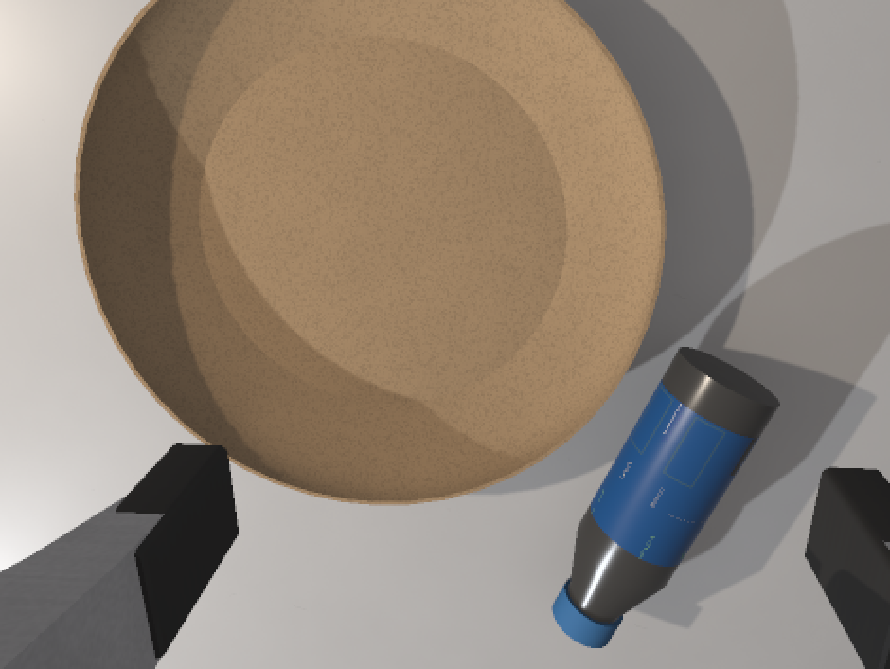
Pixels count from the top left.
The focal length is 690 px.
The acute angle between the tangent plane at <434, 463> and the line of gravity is 53 degrees.
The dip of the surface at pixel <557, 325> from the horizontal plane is 21 degrees.
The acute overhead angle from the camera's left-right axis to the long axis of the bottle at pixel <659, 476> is 67 degrees.
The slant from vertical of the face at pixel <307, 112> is 90 degrees.
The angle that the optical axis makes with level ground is 71 degrees.
